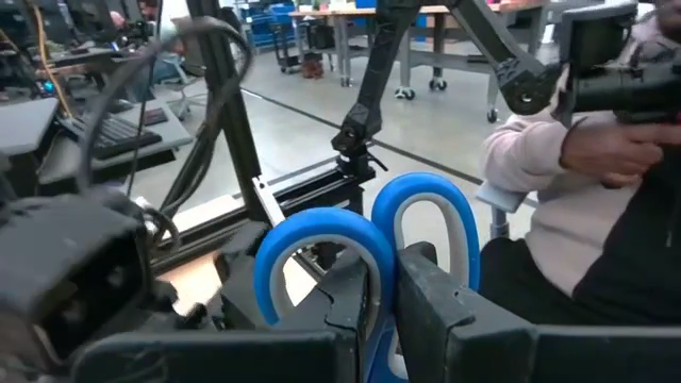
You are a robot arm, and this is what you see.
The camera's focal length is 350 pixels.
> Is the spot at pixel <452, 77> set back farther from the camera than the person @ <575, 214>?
yes
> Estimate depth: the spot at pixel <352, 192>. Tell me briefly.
Close to 0.749m.
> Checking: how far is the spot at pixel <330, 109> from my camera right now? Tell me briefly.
I'd estimate 3.972m.
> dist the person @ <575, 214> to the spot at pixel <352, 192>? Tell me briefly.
About 0.408m apart.
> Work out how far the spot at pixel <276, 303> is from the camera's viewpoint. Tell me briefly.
Maybe 0.095m.
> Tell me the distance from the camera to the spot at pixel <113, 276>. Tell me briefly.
0.147m, roughly.
